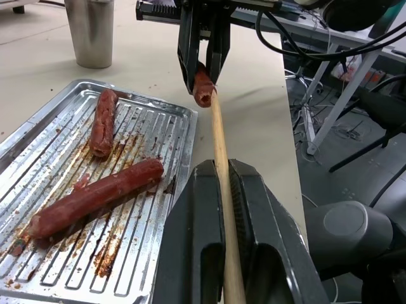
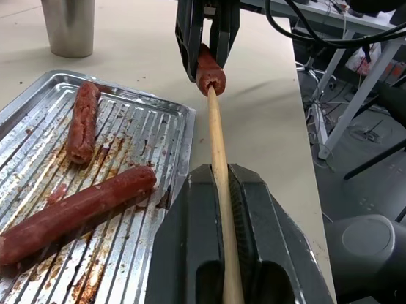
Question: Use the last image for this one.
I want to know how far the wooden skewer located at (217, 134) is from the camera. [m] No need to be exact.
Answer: about 0.12 metres

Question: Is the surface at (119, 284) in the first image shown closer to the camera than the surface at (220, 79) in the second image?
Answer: yes

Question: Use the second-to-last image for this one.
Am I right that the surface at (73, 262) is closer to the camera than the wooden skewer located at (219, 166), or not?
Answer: no

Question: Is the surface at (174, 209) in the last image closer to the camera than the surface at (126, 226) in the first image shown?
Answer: yes

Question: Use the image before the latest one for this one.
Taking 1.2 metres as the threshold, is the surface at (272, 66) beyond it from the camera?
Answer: no

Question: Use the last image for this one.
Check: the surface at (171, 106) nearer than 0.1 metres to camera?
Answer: no

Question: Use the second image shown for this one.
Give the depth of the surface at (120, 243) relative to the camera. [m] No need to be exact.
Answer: about 0.16 metres

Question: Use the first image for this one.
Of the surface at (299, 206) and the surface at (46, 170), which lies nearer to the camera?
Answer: the surface at (46, 170)

